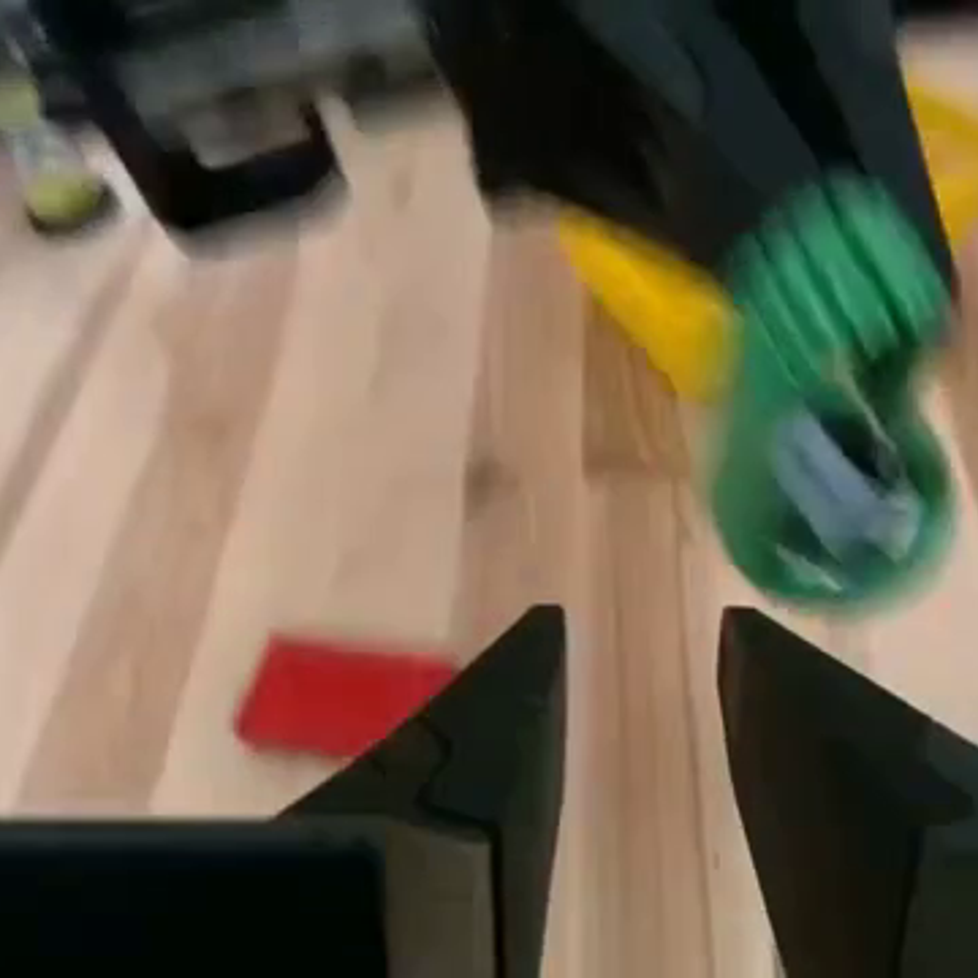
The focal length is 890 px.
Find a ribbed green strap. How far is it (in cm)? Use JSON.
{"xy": [840, 297], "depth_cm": 9.8}
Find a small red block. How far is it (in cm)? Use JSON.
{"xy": [332, 694], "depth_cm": 26.4}
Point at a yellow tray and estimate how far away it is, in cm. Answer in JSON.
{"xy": [658, 297], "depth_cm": 29.4}
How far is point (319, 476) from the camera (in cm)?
33.6
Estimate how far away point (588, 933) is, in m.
0.231
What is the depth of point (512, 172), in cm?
14.7
